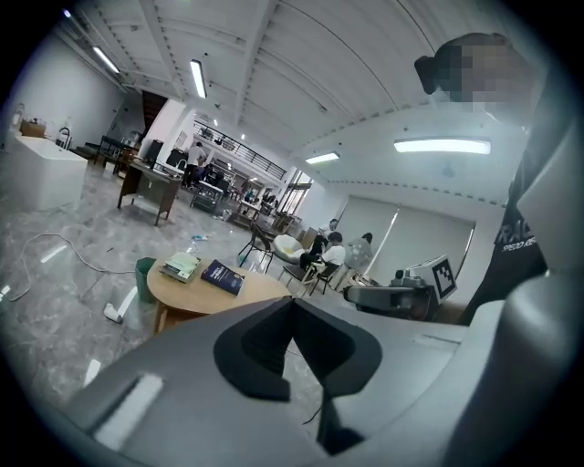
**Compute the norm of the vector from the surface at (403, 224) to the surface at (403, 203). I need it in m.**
~0.51 m

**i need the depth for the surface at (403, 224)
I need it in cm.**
~274 cm

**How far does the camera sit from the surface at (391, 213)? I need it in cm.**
~306 cm

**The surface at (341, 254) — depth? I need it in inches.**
~90 in

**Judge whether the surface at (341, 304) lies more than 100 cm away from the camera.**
yes

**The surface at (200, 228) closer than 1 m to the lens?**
no

